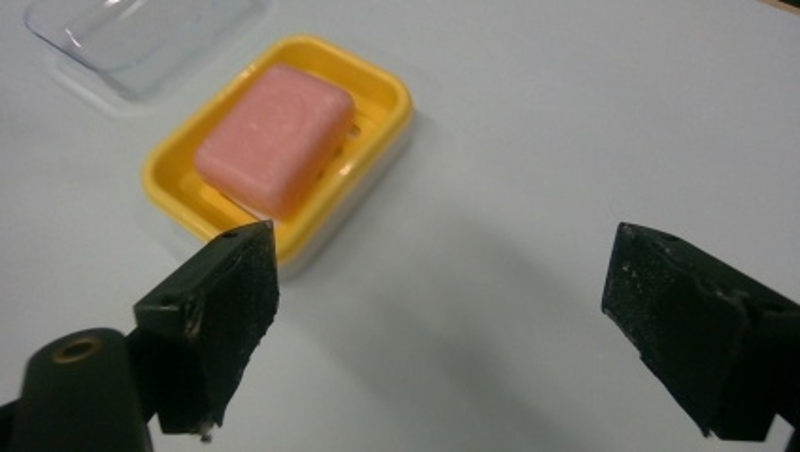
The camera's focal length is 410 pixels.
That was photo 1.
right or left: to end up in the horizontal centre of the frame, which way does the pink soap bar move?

right

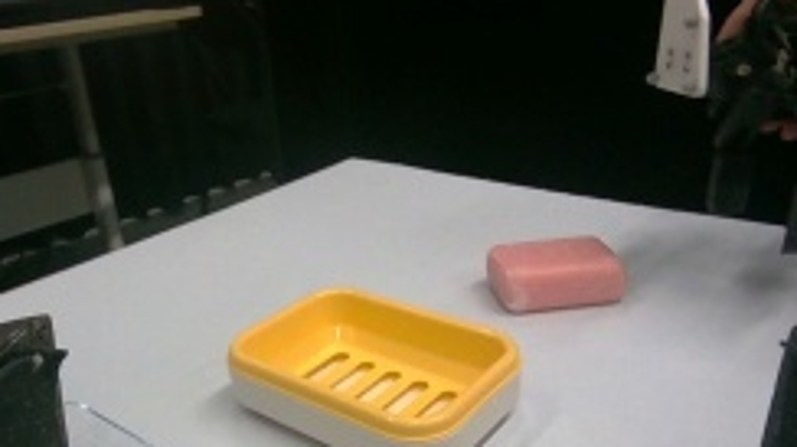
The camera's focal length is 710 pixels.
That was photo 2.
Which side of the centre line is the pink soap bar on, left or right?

right

